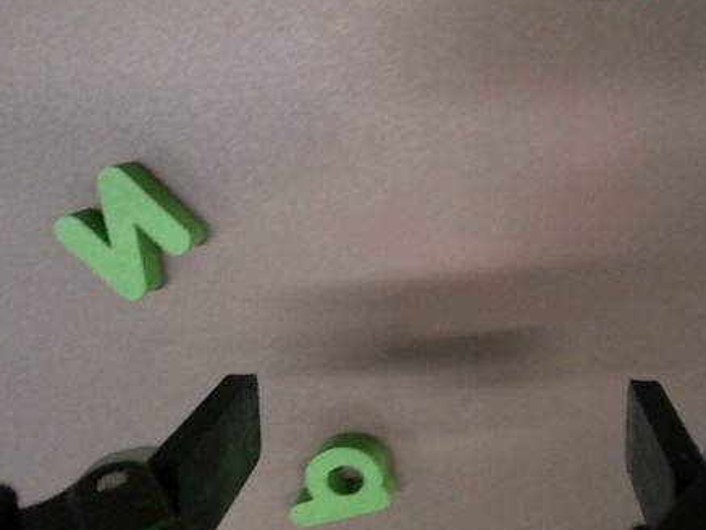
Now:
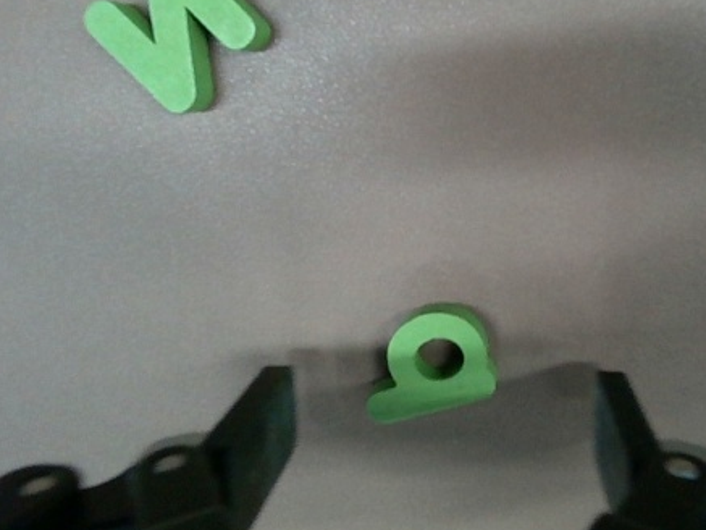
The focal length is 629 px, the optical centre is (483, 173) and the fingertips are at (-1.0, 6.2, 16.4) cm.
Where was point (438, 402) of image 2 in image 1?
[345, 511]
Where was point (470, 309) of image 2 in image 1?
[372, 439]
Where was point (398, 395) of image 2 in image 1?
[314, 505]
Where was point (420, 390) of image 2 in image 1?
[331, 502]
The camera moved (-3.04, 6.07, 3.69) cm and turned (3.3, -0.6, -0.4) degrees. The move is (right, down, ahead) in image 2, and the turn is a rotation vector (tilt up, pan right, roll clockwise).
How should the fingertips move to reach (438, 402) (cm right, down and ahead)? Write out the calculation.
Match in image 1: (345, 511)
Lens distortion: small
Without the rotation = (345, 511) rotated by (-3.3, 0.6, 0.4) degrees = (345, 557)
Shift in y = 557 - 402 = 155 px
Pixels from centre = 557 - 173 = 384 px
Depth = (focal length * move down - pixels from centre * move ahead) / shift = (629 * 6.07 - 384 * 3.69) / 155 = (3818.03 - 1416.96) / 155 = 2401.07 / 155 = 15.5 cm
Right of the camera = (x - centre x) * depth / focal length = (438 - 483) * 15.5 / 629 = -1.1 cm
Down from the camera = (y - centre y) * depth / focal length = (402 - 173) * 15.5 / 629 = 5.6 cm
From the fingertips = (right, down, depth) - fingertips = (-1.1, 5.6, 15.5) - (-1.0, 6.2, 16.4) = (-0.1, -0.6, -0.9) cm
Between the fingers? yes
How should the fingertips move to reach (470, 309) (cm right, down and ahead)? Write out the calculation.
Match in image 1: (372, 439)
Lens distortion: small
Without the rotation = (372, 439) rotated by (-3.3, 0.6, 0.4) degrees = (374, 481)
Shift in y = 481 - 309 = 172 px
Pixels from centre = 481 - 173 = 308 px
Depth = (focal length * move down - pixels from centre * move ahead) / shift = (629 * 6.07 - 308 * 3.69) / 172 = (3818.03 - 1136.52) / 172 = 2681.51 / 172 = 15.6 cm
Right of the camera = (x - centre x) * depth / focal length = (470 - 483) * 15.6 / 629 = -0.3 cm
Down from the camera = (y - centre y) * depth / focal length = (309 - 173) * 15.6 / 629 = 3.4 cm
From the fingertips = (right, down, depth) - fingertips = (-0.3, 3.4, 15.6) - (-1.0, 6.2, 16.4) = (0.7, -2.8, -0.8) cm
Between the fingers? no
